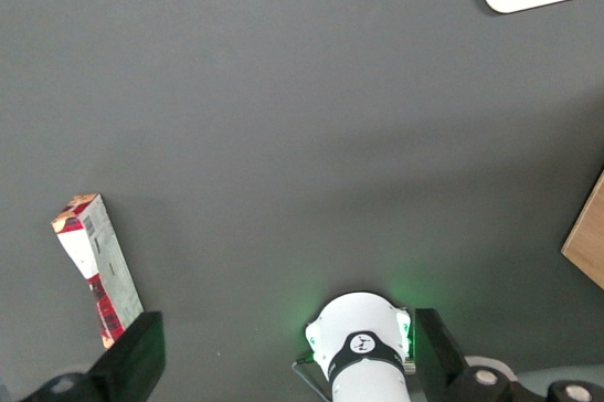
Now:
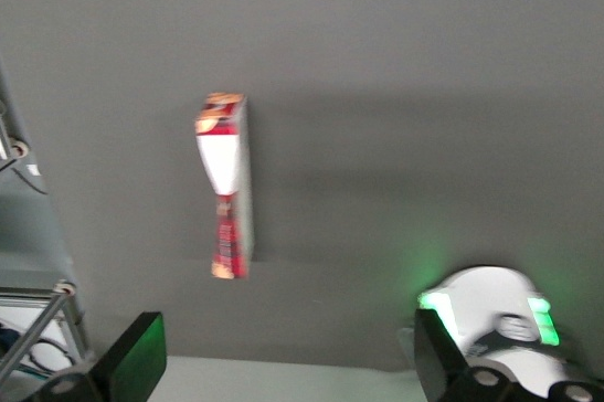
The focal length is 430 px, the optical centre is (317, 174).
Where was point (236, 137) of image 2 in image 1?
[88, 229]
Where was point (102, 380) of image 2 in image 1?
on the gripper
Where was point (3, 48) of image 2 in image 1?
out of view
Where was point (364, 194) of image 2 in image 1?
[224, 253]
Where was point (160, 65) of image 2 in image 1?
[28, 183]
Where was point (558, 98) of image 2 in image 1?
[346, 146]
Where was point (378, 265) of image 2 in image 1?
[258, 311]
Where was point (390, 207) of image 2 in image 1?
[248, 259]
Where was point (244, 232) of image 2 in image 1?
[126, 305]
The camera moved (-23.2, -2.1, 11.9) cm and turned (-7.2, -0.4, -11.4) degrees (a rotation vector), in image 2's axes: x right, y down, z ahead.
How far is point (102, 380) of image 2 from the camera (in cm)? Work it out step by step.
Match in image 1: it moves with the camera, so can't triangulate
Depth ≈ 11.2 cm
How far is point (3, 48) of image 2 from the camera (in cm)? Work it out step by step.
Match in image 1: out of view, so can't triangulate
Depth ≈ 53.1 cm
